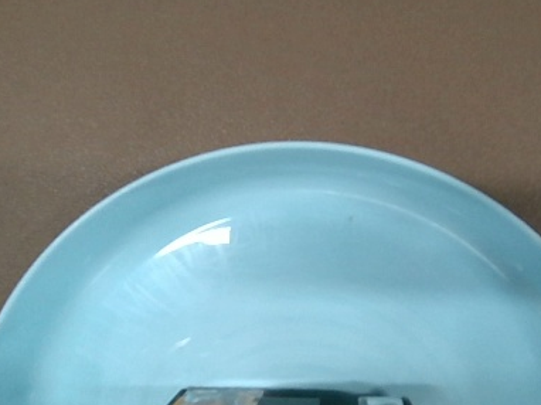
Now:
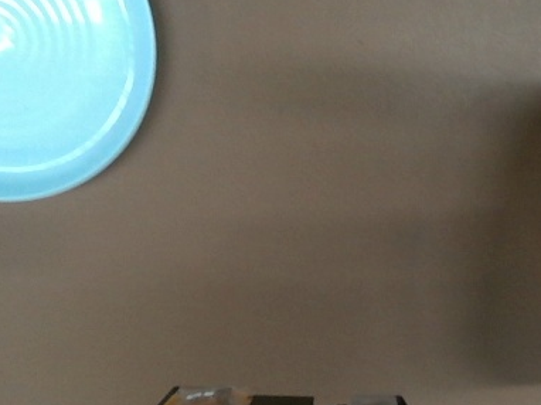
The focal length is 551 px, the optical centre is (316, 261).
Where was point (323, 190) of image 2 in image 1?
out of view
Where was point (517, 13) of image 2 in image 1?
out of view
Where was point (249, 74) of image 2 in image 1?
out of view
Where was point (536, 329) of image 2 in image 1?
out of view
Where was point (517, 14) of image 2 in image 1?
out of view
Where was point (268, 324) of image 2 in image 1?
out of view
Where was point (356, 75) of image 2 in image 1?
out of view
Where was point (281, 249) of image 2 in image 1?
out of view
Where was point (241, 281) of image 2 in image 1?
out of view
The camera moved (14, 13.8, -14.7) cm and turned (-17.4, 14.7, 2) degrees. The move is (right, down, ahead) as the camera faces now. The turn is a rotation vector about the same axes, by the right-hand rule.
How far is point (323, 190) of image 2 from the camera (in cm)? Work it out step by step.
In image 1: out of view, so can't triangulate
Estimated depth ≈ 39.0 cm
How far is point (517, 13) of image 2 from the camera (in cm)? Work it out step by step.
In image 1: out of view, so can't triangulate
Estimated depth ≈ 37.2 cm
